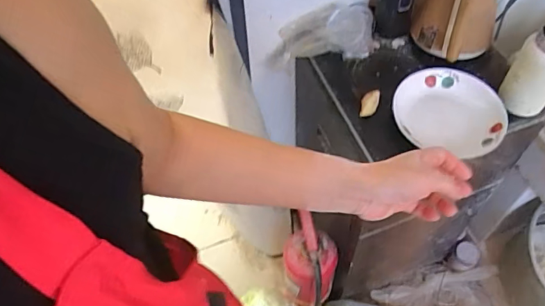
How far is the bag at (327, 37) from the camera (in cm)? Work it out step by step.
Endpoints: (270, 54), (374, 47)
Actual span ≈ 19.5 cm
Span in the image = sqrt((374 - 270)^2 + (54 - 47)^2) = 104 px
Focal length ≈ 450 px
Depth = focal length * actual span / span in the image = 450 * 19.5 / 104 = 84.4 cm
